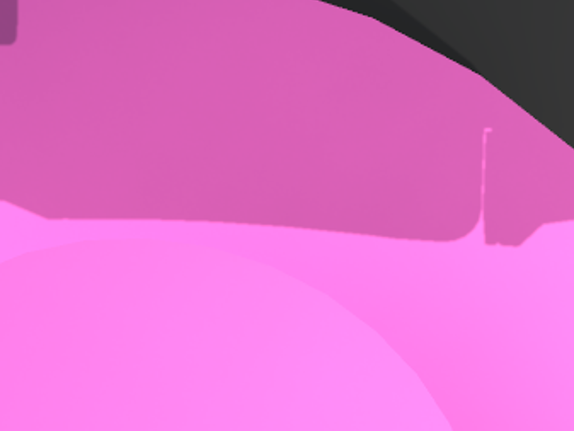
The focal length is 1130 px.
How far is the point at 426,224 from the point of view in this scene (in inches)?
7.96

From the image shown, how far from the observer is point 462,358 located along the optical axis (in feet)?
0.693

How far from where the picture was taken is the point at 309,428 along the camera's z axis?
0.221 m

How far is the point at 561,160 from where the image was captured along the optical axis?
194 millimetres

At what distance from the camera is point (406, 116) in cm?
19.6

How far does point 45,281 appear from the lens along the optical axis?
219 millimetres

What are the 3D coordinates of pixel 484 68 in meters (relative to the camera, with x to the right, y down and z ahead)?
(0.036, -0.027, 0.206)

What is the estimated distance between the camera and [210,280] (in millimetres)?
216

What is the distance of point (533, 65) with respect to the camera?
205 mm
